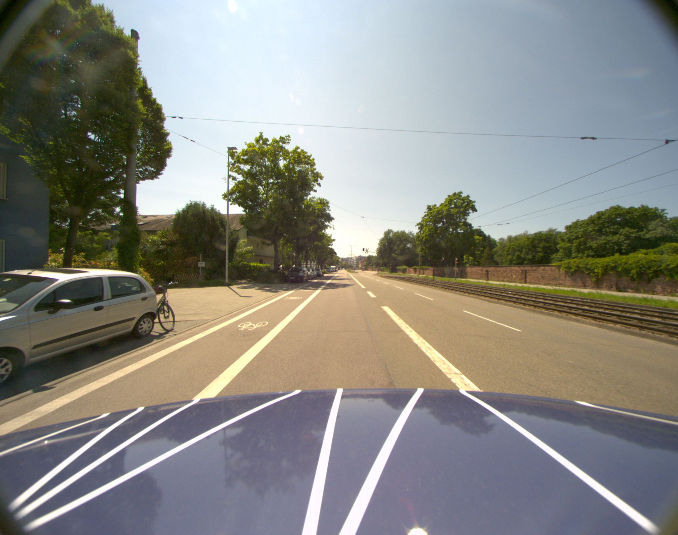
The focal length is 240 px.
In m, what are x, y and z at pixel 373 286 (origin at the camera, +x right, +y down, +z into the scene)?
(3.11, 1.53, 22.52)

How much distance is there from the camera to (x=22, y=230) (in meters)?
8.96

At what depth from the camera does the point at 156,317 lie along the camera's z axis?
18.8 ft

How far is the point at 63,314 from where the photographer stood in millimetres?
3638

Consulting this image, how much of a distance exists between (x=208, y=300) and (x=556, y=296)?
21516 mm

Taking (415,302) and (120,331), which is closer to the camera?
(120,331)

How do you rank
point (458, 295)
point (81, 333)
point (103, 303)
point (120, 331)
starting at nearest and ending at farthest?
point (81, 333)
point (103, 303)
point (120, 331)
point (458, 295)

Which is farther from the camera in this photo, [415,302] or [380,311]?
[415,302]

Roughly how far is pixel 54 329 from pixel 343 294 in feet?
38.3

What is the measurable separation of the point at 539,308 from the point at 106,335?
16.8 meters

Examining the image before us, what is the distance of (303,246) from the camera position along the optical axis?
115ft

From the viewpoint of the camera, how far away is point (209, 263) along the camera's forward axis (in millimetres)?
19153

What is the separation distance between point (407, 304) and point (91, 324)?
34.9 ft

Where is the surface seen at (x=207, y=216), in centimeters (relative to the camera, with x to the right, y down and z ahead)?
(-1047, -421, 1875)

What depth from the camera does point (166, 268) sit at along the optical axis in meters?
18.3

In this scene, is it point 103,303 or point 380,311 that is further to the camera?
point 380,311

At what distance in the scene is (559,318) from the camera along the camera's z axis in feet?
31.4

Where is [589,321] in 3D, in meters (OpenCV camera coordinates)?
(9.89, 2.05, 9.43)

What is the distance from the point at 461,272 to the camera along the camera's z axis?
41.2 metres

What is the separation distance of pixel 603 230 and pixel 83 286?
279ft

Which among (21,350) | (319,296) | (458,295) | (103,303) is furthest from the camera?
(458,295)

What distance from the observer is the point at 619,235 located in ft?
169

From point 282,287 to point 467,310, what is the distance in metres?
13.8
